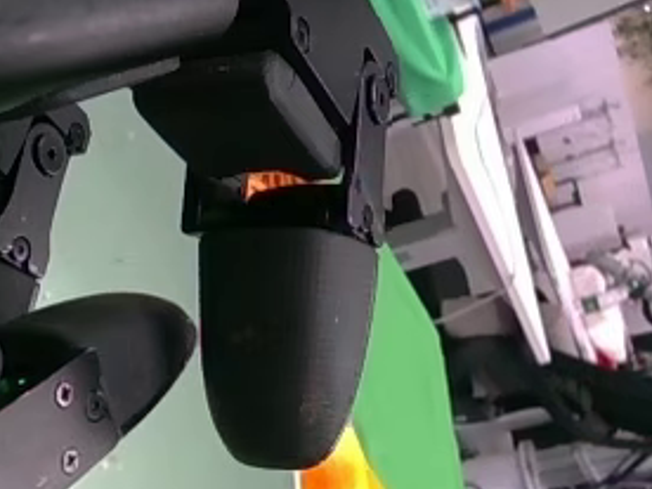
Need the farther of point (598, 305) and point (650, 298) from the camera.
point (598, 305)
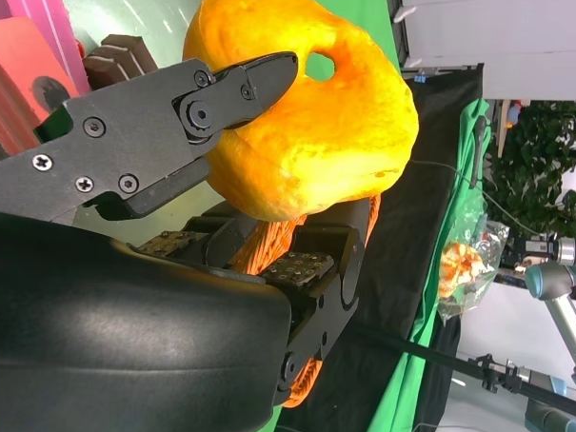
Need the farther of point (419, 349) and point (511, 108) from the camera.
point (511, 108)
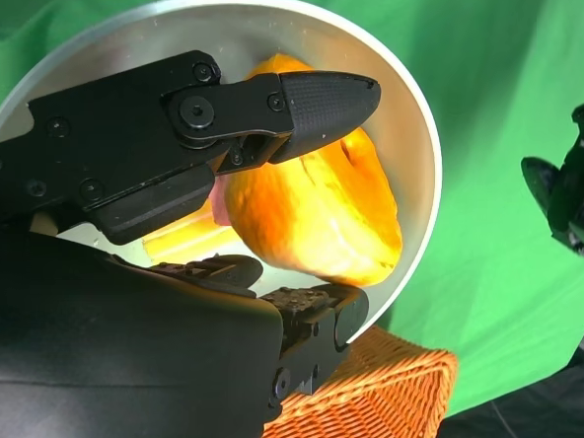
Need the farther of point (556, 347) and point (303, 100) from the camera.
point (556, 347)
